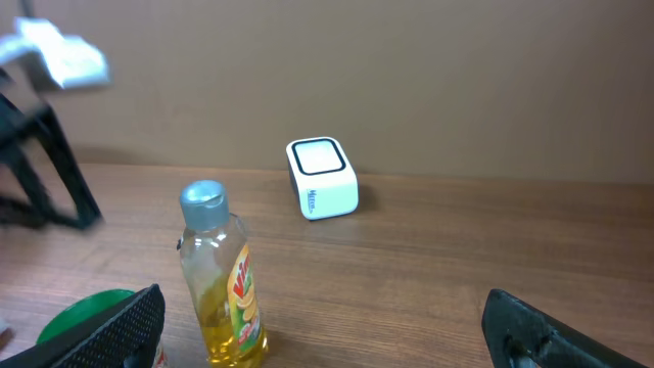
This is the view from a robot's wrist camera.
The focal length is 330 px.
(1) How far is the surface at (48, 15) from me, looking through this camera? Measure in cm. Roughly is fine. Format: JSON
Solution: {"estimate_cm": 63}
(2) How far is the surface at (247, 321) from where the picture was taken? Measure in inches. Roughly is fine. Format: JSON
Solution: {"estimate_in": 10}
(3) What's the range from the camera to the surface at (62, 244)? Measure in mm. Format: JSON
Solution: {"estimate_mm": 466}
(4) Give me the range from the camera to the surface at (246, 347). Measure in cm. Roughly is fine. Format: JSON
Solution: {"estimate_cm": 26}
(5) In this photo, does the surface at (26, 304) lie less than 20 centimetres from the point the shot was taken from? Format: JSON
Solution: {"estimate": false}
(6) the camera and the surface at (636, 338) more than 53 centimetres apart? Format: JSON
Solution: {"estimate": false}
